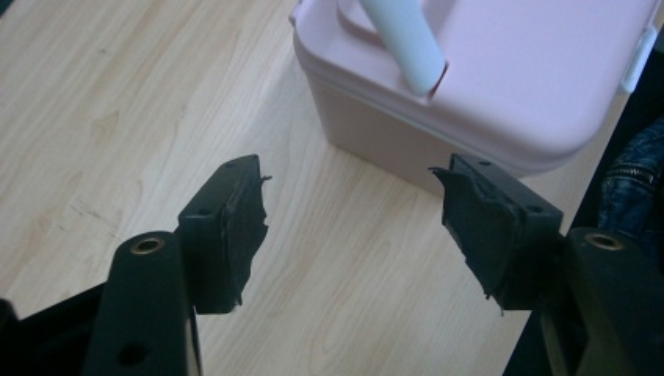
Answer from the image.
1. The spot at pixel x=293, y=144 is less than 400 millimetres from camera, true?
Yes
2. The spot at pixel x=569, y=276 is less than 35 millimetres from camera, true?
No
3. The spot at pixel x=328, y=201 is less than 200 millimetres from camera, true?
No
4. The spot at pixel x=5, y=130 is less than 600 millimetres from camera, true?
Yes
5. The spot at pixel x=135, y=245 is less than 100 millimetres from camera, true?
Yes
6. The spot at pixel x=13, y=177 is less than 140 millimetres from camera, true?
No
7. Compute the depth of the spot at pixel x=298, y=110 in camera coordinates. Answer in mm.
Roughly 320 millimetres
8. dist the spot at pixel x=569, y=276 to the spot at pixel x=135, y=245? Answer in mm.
Roughly 89 millimetres
